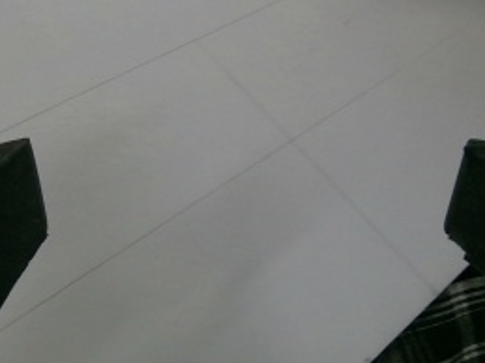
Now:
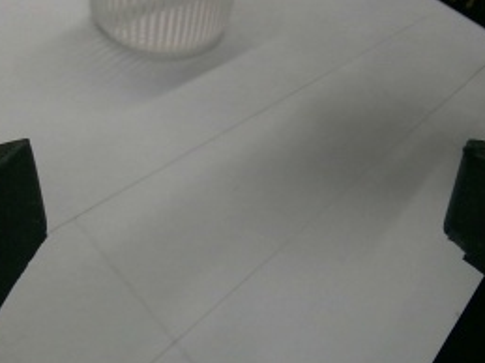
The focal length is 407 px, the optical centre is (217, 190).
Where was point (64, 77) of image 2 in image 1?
out of view
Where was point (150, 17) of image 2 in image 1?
out of view
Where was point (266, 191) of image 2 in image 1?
[379, 27]
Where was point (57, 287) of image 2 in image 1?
[186, 91]
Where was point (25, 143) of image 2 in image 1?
on the gripper
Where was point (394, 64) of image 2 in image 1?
out of view
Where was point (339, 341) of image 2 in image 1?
[452, 156]
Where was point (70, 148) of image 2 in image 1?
out of view
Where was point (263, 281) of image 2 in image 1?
[375, 101]
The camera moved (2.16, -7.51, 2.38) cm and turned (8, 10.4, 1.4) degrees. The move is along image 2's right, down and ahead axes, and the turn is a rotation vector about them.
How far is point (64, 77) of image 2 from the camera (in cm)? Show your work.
Match in image 1: out of view, so can't triangulate
Estimated depth ≈ 30.3 cm
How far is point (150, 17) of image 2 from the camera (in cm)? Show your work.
Match in image 1: out of view, so can't triangulate
Estimated depth ≈ 30.8 cm
